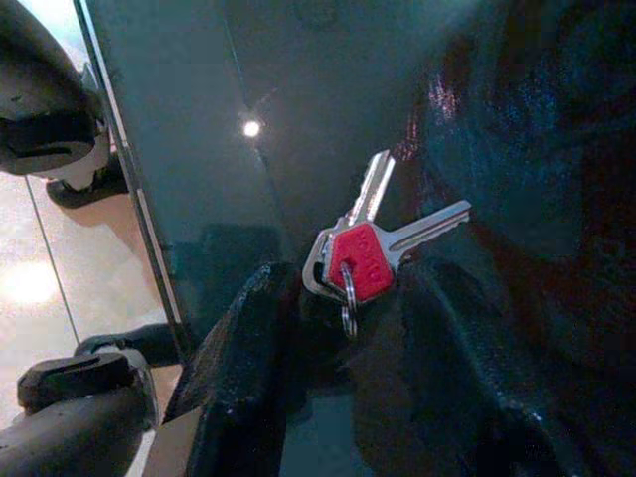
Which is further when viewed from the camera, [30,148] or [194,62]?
[30,148]

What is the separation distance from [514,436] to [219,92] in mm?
126

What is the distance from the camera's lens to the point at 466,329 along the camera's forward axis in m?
0.070

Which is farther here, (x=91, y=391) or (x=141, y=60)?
(x=91, y=391)

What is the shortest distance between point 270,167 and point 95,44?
6.9 cm

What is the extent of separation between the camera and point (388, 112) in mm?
143

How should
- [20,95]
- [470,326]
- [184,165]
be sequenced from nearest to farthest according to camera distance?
1. [470,326]
2. [184,165]
3. [20,95]

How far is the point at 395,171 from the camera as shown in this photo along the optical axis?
0.457 feet

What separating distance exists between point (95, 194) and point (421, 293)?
0.708 metres

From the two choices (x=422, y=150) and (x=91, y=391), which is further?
(x=91, y=391)

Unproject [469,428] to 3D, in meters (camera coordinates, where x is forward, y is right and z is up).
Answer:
(0.066, 0.025, -0.032)

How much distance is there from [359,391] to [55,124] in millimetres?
327

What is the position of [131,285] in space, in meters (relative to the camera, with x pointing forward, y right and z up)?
(0.689, -0.319, -0.089)

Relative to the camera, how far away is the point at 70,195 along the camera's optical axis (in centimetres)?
67.1

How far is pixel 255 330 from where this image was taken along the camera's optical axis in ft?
0.238

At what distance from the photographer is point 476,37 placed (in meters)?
0.149

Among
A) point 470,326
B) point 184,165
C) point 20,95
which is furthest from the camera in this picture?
point 20,95

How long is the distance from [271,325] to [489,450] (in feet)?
0.135

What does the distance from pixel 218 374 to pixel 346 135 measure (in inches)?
3.85

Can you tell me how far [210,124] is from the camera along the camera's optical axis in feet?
0.436

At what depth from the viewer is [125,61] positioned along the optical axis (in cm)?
13.0

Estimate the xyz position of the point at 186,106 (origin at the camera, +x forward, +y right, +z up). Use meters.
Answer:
(0.132, -0.043, 0.042)

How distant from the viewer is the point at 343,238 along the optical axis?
4.27 inches
